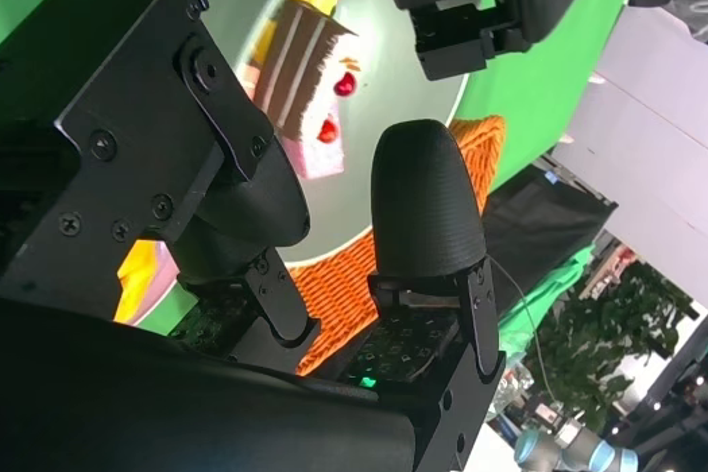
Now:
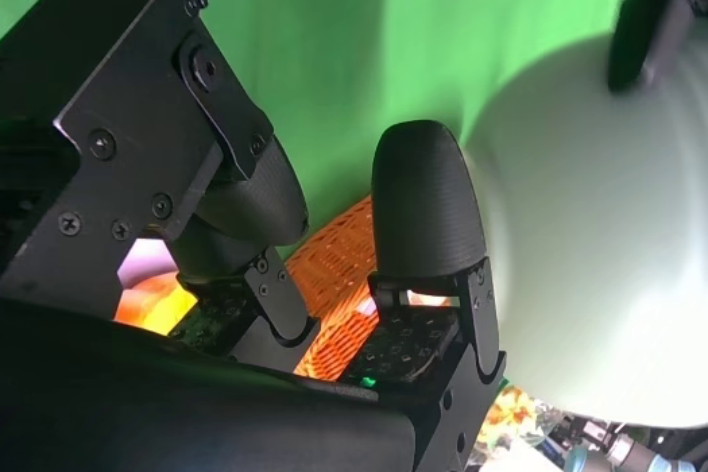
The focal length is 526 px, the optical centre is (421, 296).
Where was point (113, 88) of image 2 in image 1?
on the gripper
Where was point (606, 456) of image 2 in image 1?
[554, 438]
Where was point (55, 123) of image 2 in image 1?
on the gripper
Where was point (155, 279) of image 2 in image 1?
hidden
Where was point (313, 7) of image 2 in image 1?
out of view
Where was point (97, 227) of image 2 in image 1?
on the gripper
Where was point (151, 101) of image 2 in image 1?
on the gripper
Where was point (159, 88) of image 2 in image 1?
on the gripper
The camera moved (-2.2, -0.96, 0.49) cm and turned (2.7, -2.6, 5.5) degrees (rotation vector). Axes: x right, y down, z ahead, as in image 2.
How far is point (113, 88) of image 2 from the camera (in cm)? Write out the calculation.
Match in image 1: it moves with the camera, so can't triangulate
Depth ≈ 6.4 cm
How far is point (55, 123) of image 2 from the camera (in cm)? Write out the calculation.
Match in image 1: it moves with the camera, so can't triangulate
Depth ≈ 5.8 cm
